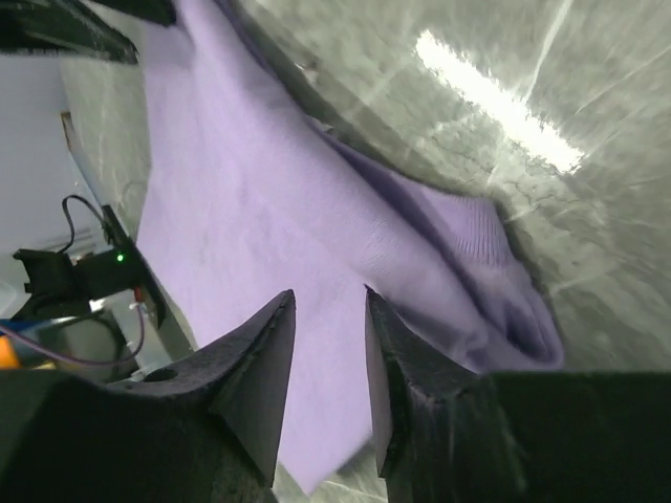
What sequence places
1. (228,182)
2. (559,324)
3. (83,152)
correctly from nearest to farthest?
(559,324)
(228,182)
(83,152)

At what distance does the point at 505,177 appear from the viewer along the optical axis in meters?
0.118

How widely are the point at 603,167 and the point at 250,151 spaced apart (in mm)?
133

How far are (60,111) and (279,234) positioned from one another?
66.0 centimetres

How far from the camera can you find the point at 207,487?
68 millimetres

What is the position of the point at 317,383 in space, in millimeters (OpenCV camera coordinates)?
(-14, 70, 215)

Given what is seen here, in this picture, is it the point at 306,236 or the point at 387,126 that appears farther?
the point at 306,236

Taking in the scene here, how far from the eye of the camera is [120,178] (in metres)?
0.509

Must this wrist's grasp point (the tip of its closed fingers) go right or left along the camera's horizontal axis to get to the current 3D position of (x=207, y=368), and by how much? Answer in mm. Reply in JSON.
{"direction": "left", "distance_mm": 21}

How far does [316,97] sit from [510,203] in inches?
3.66

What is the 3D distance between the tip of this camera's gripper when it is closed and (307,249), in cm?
4.7

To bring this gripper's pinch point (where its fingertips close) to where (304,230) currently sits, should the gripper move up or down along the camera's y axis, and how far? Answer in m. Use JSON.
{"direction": "up", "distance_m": 0.027}

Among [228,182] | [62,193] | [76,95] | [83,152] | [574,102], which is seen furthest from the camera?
[62,193]

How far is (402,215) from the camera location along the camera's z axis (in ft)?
0.478

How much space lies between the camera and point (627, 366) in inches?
4.28

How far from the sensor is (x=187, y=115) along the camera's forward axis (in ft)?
0.800

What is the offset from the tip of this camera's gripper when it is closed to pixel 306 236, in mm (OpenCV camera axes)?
(-11, -24, 35)

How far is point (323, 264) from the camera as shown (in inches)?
7.35

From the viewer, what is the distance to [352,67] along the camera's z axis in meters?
0.149

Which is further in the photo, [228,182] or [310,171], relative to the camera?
[228,182]

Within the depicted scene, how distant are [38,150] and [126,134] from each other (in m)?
0.402

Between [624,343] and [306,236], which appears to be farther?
[306,236]

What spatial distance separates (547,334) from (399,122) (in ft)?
0.271

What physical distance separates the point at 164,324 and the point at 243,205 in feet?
1.406

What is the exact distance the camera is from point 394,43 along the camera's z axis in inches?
5.20

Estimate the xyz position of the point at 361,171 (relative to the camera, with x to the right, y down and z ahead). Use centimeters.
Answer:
(0.7, -2.9, 15.5)

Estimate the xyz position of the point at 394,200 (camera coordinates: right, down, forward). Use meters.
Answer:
(0.018, -0.017, 0.147)
